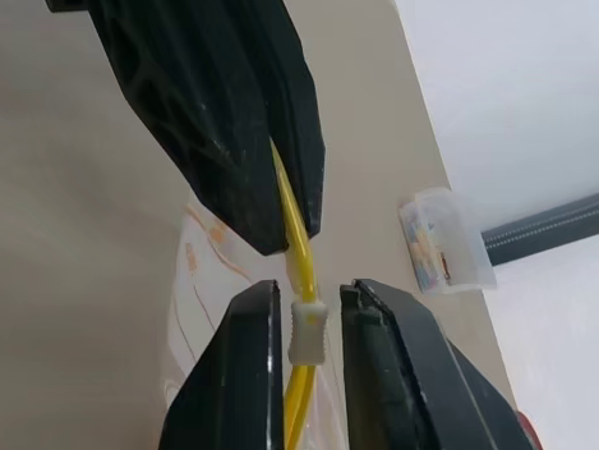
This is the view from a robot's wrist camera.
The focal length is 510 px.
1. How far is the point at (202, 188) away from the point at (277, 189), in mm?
I'd say 16 millimetres.
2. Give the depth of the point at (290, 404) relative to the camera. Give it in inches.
Roughly 3.7 inches.
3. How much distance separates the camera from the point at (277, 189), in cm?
10.0 centimetres from the camera.
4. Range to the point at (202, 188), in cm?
That's 10.5 centimetres.
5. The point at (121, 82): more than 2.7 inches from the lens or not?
yes
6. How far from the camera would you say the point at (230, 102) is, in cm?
The camera is 9.3 centimetres from the point at (230, 102).
